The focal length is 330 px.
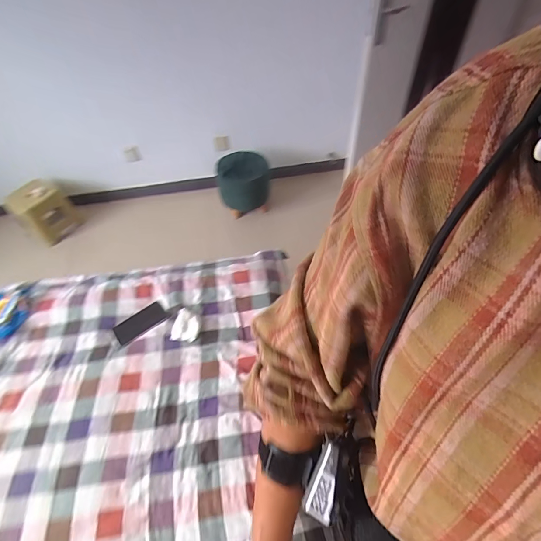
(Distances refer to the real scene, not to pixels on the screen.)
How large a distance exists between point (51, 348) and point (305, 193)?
1642mm

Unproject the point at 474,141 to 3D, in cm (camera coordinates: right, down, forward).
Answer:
(10.3, -6.5, 16.4)

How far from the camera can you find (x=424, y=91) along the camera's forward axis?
1560 millimetres

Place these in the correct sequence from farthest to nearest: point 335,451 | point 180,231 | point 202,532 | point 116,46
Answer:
point 180,231, point 116,46, point 202,532, point 335,451

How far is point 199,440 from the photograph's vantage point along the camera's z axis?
74.0 cm

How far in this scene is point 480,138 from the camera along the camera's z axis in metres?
0.16

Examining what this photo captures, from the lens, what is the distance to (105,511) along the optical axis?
662 millimetres

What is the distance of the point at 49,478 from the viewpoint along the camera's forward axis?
2.278ft

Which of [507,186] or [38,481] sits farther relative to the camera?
[38,481]

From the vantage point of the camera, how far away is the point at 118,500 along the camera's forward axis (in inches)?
26.46

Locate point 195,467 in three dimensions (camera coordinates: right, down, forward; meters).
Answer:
(-0.161, 0.423, 0.698)

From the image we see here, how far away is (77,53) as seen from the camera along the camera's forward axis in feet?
3.14

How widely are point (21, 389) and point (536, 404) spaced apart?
1.02 m

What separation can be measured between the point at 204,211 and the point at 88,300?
1.22 metres

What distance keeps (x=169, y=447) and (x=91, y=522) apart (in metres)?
0.19

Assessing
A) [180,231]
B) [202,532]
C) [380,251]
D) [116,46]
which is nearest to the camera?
[380,251]

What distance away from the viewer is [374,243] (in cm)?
20.7

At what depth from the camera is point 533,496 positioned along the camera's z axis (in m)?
0.16

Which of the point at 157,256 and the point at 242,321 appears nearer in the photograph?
the point at 242,321

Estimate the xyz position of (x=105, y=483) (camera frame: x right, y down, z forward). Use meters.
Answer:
(-0.350, 0.452, 0.690)

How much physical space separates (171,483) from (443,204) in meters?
0.77

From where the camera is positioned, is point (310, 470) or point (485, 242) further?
point (310, 470)
